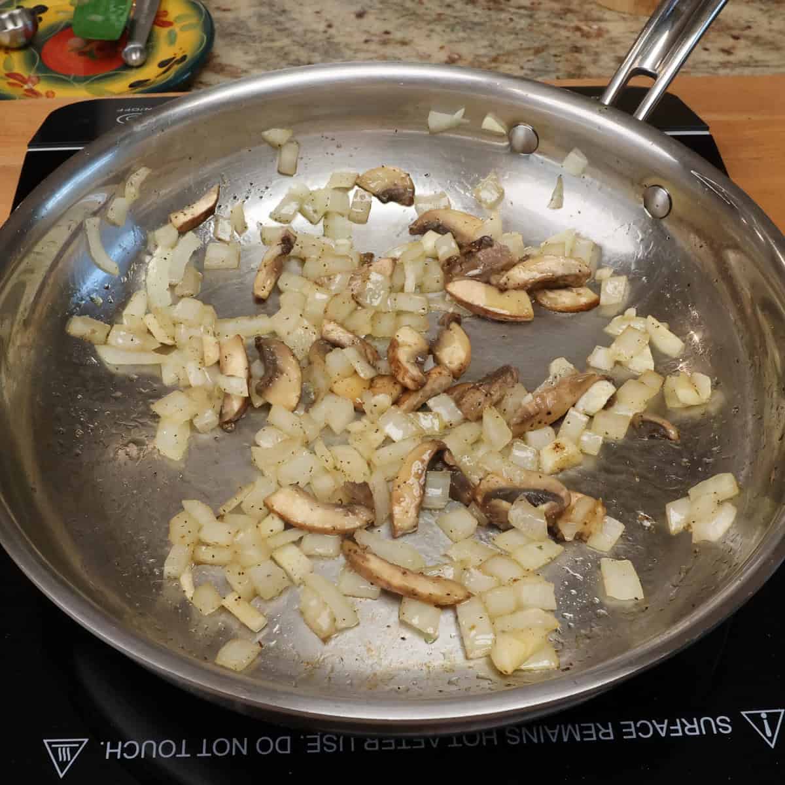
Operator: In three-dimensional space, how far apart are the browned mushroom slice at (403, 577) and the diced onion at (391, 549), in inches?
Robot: Around 1 inch.
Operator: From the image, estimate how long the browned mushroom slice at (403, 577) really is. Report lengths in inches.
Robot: Approximately 2 inches.
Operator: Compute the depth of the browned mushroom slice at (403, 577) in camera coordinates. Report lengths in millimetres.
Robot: About 463 millimetres.
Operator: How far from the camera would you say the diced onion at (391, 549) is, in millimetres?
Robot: Its depth is about 484 millimetres.
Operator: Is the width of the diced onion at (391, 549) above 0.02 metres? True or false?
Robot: false
